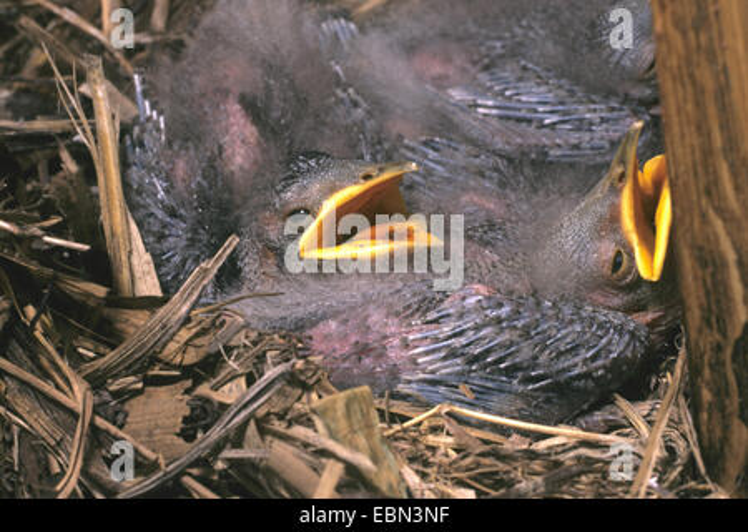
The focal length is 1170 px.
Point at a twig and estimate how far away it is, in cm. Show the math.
Location: (511, 424)
Edge pixels: (386, 431), (629, 441)
Size in the image = √((629 − 386)² + (441 − 431)²) = 243 px
True size ≈ 4.4 cm
Distance = focal length × true size ÷ size in the image = 1170 × 4.4 ÷ 243 = 21.2 cm
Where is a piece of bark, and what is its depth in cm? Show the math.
Location: (361, 434)
Edge pixels: (336, 394), (403, 496)
Size in the image = √((403 − 336)² + (496 − 394)²) = 122 px
True size ≈ 2.0 cm
Distance = focal length × true size ÷ size in the image = 1170 × 2.0 ÷ 122 = 19.2 cm
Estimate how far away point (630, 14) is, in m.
0.271
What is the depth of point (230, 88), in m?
0.256
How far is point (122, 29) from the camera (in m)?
0.266
